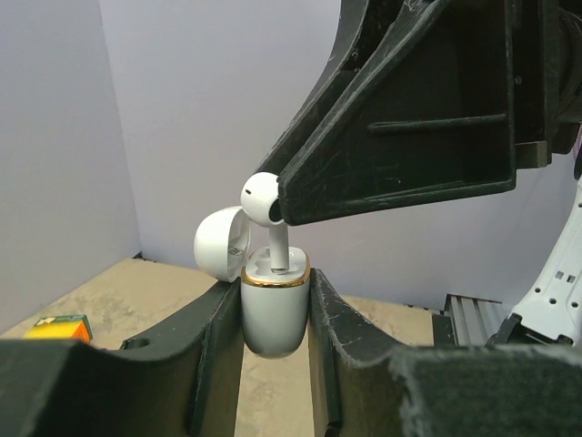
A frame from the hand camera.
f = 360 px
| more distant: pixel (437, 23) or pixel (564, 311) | pixel (564, 311) |
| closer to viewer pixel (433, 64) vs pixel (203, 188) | pixel (433, 64) |
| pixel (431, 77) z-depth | 11.1 cm |
